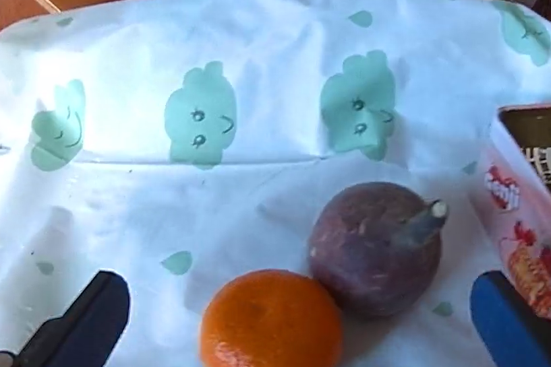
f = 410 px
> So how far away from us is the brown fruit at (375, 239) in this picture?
13.0 cm
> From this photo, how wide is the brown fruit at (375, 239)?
4.6 cm
